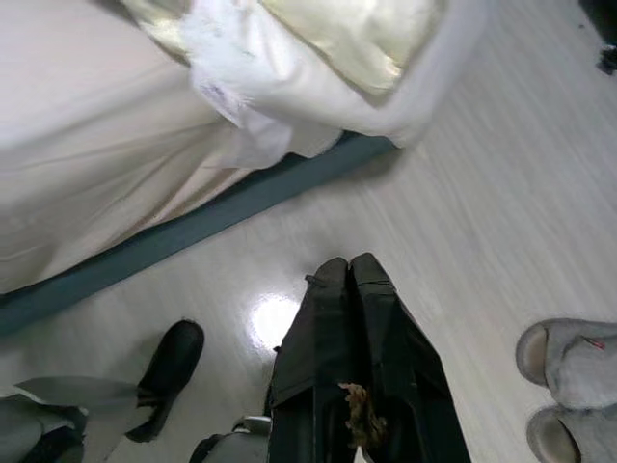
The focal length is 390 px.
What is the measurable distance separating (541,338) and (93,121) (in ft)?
2.302

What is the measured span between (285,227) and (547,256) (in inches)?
18.22

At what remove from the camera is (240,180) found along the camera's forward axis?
1.620 feet

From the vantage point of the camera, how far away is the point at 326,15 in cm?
23.2

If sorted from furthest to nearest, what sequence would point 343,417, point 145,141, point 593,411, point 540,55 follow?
point 540,55 > point 593,411 > point 145,141 > point 343,417

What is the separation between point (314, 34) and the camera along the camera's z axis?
0.785 feet

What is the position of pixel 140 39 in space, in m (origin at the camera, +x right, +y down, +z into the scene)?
(-0.110, -0.124, 0.258)

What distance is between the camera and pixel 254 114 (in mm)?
280

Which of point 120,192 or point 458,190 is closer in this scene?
point 120,192

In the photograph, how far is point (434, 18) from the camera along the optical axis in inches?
9.92

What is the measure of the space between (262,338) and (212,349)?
0.085 metres

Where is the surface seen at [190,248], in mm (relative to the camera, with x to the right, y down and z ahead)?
(-205, 37, 691)

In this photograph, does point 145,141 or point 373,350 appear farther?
point 145,141

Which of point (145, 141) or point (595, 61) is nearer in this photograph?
point (145, 141)

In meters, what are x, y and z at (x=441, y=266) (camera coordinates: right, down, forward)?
(0.232, 0.068, 0.679)

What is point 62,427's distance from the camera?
34.4 centimetres

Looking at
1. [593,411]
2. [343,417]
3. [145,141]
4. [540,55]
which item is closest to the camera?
[343,417]

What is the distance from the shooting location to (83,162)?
294 millimetres

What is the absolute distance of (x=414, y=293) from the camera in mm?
667

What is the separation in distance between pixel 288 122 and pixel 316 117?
2.2 cm

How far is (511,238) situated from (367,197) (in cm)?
26.4

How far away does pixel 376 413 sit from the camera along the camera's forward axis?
0.063 metres

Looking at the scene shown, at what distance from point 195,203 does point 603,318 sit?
0.685 m
